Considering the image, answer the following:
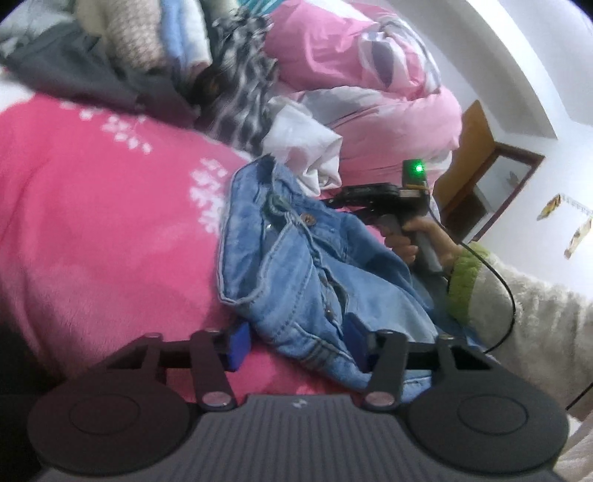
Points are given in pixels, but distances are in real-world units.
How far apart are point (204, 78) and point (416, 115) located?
0.489 metres

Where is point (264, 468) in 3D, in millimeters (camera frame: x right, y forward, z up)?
(-6, 38, -37)

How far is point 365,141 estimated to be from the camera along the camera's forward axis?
602mm

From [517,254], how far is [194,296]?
2.340 meters

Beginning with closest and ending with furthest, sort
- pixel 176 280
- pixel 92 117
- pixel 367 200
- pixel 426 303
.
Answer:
pixel 176 280 → pixel 92 117 → pixel 426 303 → pixel 367 200

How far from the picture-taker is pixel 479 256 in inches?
13.92

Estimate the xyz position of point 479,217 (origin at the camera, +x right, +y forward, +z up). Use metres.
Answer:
(1.907, 2.511, 0.393)

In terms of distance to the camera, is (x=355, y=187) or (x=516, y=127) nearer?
(x=355, y=187)

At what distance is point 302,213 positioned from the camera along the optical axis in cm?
31.5

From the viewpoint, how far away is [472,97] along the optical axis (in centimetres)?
218.1

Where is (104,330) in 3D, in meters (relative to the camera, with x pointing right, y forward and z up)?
(-0.085, 0.097, -0.033)

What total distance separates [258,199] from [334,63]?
493 millimetres

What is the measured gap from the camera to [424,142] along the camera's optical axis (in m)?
0.619

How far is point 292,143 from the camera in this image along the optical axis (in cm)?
49.9

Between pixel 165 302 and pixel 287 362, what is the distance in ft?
0.271

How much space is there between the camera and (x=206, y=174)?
0.269 metres

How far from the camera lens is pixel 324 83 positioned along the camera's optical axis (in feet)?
1.818

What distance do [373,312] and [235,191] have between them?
174mm

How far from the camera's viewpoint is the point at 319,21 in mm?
488

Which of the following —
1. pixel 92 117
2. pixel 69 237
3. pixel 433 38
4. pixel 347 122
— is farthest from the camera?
pixel 433 38

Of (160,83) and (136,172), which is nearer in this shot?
(136,172)

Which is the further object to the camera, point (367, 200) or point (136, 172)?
point (367, 200)

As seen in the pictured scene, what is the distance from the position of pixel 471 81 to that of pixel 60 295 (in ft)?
10.783
